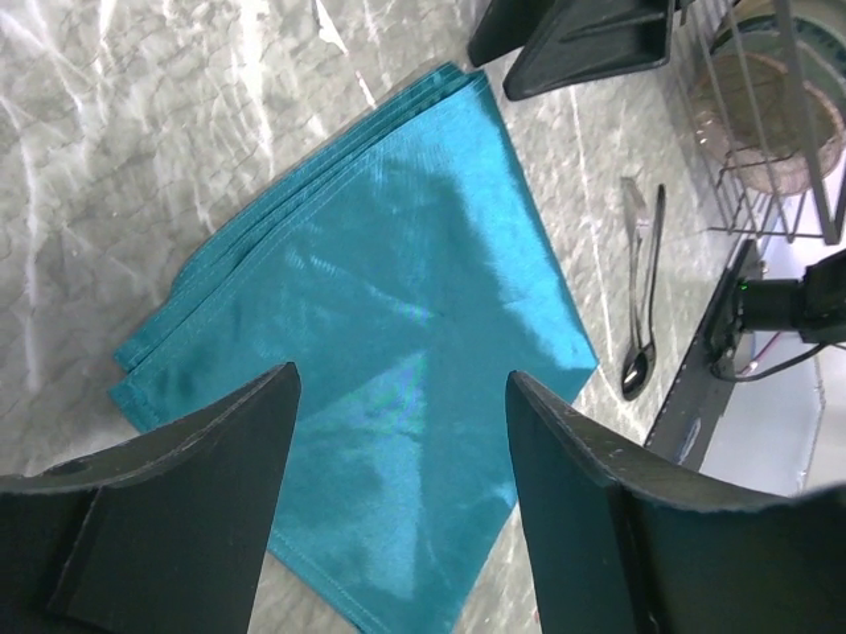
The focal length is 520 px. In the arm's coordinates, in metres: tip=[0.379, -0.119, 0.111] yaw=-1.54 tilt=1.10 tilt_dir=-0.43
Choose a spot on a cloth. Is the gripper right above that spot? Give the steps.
Cloth: at (391, 270)
Spot straight below the gripper: (260, 366)
Error right in the image ≈ 0.070 m
Error up in the image ≈ 0.049 m
Image right, in the arm's axes = (cos(yaw), sin(yaw)) = (cos(-1.54), sin(-1.54)) = (0.031, -1.000)
Image up, in the arm's axes = (-sin(yaw), cos(yaw)) = (1.000, 0.031)
Move = error right × image right + error up × image up = 0.070 × (0.031, -1.000) + 0.049 × (1.000, 0.031) = (0.051, -0.068) m
Target = tip + move = (0.379, -0.119) + (0.051, -0.068) = (0.430, -0.187) m
Distance to move = √(0.051² + (-0.068)²) = 0.085 m
Lined up (within 0.02 m)? 0.085 ≥ 0.02, so no
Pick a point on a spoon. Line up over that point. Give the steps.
Spoon: at (639, 362)
Spot straight below the gripper: (260, 366)
Error right in the image ≈ 0.350 m
Error up in the image ≈ -0.004 m
Image right, in the arm's axes = (cos(yaw), sin(yaw)) = (cos(-1.54), sin(-1.54)) = (0.031, -1.000)
Image up, in the arm's axes = (-sin(yaw), cos(yaw)) = (1.000, 0.031)
Move = error right × image right + error up × image up = 0.350 × (0.031, -1.000) + (-0.004) × (1.000, 0.031) = (0.007, -0.350) m
Target = tip + move = (0.379, -0.119) + (0.007, -0.350) = (0.386, -0.469) m
Distance to move = √(0.007² + (-0.350)²) = 0.350 m
Lined up to begin with (within 0.02 m)? 0.350 ≥ 0.02, so no
